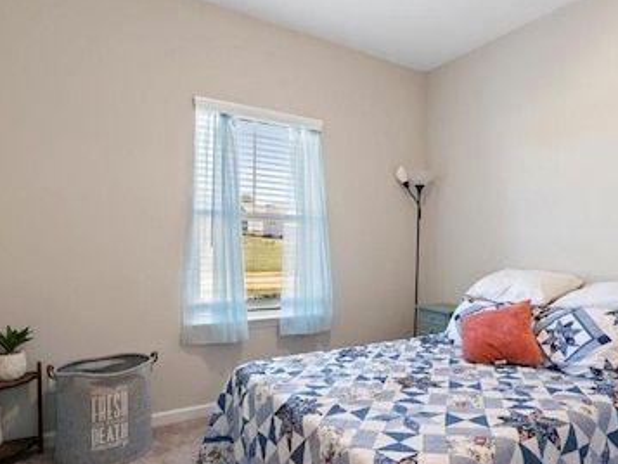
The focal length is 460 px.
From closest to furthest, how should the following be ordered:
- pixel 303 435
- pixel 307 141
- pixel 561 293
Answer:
pixel 303 435, pixel 561 293, pixel 307 141

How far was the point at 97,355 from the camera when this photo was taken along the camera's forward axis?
2.93 metres

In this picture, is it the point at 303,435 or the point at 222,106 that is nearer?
the point at 303,435

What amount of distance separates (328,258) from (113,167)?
4.98 feet

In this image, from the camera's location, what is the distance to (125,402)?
2.61 m

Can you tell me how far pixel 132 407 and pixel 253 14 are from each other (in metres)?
2.61

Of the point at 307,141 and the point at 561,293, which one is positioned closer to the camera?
the point at 561,293

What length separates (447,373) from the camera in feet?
6.62

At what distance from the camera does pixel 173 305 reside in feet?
10.2

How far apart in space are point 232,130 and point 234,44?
60cm

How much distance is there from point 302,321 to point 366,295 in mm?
628

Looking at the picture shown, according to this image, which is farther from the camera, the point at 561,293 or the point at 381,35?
the point at 381,35

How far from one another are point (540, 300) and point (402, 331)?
1649 millimetres

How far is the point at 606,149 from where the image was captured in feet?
8.25

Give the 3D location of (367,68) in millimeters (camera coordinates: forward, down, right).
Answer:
(3815, -1342, 518)

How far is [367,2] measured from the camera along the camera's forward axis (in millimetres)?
3030

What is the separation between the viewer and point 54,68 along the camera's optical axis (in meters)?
2.89

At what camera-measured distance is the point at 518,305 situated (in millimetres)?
2266

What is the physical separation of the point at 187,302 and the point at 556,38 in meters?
2.97

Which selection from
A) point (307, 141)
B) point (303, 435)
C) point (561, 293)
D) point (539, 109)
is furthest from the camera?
point (307, 141)

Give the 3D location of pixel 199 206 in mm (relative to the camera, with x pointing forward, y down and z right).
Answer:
(3197, -157, -678)

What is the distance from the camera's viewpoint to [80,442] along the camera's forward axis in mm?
2517

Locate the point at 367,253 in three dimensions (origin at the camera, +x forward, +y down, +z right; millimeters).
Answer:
(3776, 184, 516)
